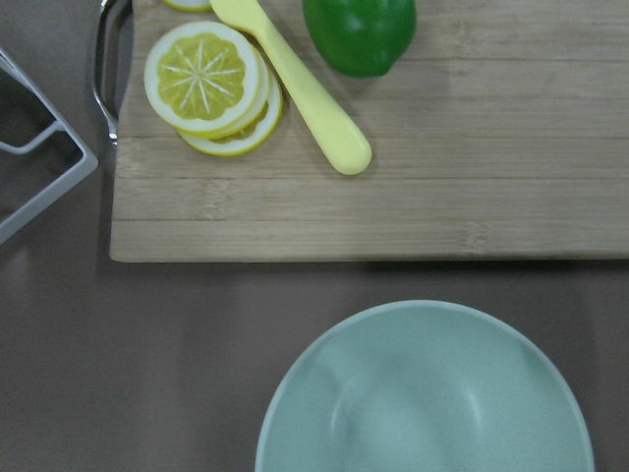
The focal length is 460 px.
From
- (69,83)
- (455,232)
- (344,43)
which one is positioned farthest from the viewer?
(69,83)

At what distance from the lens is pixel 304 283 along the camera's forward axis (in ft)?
0.81

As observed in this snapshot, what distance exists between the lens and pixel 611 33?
25.7cm

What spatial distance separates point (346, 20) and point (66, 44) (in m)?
0.17

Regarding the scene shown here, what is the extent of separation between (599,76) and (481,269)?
127 mm

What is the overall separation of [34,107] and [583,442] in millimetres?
318

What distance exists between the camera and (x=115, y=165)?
0.784 feet

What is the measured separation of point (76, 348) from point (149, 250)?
6.7 centimetres

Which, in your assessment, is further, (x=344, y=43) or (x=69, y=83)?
(x=69, y=83)

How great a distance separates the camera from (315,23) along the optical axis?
0.22 m

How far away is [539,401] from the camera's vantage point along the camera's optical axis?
201 millimetres

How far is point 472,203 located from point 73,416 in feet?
0.77

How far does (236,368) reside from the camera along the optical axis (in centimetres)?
24.1

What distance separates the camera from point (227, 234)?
0.770 feet

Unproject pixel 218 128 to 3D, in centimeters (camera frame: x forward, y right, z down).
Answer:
(22.7, -4.8, -5.5)

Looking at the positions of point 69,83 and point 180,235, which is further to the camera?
point 69,83

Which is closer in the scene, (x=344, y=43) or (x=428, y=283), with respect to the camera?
(x=344, y=43)

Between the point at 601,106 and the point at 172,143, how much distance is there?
0.23m

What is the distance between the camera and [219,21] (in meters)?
0.25

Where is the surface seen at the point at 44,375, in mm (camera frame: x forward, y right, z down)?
(239, -142, 71)

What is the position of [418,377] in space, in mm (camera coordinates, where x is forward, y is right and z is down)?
(237, 53, 72)

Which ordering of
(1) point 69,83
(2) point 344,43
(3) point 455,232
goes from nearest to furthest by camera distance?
(2) point 344,43, (3) point 455,232, (1) point 69,83

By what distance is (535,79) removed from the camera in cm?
25.1
